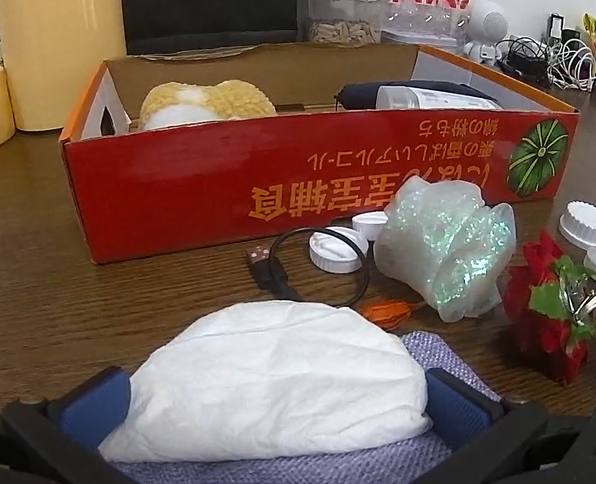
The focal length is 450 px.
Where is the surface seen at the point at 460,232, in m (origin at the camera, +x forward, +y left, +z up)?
(0.176, -0.066, 0.004)

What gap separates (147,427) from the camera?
12.1 centimetres

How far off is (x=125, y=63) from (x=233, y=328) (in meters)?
0.31

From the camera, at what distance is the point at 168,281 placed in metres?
0.22

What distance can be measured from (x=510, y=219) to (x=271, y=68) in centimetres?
30.0

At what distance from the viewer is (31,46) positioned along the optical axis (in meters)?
0.36

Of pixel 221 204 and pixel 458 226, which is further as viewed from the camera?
pixel 221 204

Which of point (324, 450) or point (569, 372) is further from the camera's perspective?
point (569, 372)

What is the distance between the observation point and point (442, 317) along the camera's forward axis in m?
0.18

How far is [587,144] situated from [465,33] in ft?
1.15

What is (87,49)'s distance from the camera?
1.269 ft

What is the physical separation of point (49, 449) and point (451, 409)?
101 mm

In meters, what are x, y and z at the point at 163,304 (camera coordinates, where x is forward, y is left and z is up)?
(0.203, 0.063, -0.029)

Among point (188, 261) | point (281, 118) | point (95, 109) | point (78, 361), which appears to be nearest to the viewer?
point (78, 361)

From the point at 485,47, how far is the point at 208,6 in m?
0.48

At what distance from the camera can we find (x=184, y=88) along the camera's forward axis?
301mm

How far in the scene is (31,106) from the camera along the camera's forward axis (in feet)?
1.28

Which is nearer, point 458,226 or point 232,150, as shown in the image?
point 458,226

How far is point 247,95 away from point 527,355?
0.827 ft

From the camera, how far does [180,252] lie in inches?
9.25

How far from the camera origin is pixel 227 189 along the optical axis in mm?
220

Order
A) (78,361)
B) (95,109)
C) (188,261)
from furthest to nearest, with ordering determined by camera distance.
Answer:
(95,109)
(188,261)
(78,361)

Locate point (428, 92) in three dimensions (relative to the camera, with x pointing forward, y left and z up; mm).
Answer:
(271, -84, 96)
